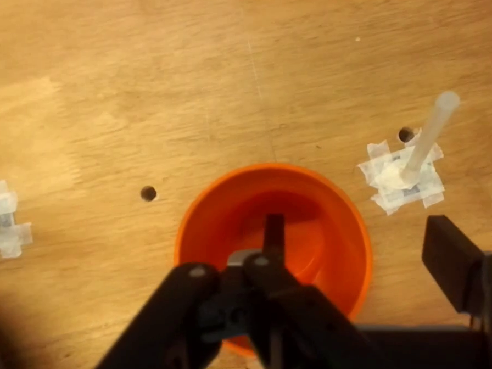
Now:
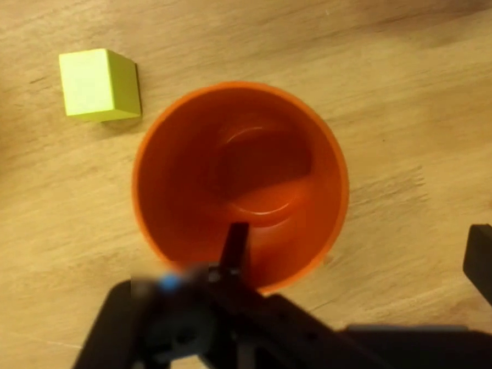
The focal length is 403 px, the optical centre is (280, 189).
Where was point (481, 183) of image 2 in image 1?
out of view
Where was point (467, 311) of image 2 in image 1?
out of view
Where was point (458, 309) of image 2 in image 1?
out of view
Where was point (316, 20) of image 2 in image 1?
hidden
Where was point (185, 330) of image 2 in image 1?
on the gripper
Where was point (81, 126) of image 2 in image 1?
out of view
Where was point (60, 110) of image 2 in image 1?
out of view
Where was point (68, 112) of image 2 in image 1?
out of view
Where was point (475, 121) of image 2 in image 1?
out of view
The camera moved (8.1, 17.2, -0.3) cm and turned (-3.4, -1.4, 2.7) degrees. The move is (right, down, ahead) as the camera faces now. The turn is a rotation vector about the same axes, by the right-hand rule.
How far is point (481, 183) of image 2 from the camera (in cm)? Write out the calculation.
Same point in image 1: out of view, so can't triangulate
Depth by eye ≈ 24.4 cm
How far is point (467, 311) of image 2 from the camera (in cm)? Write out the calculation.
Same point in image 1: out of view, so can't triangulate
Depth by eye ≈ 24.8 cm
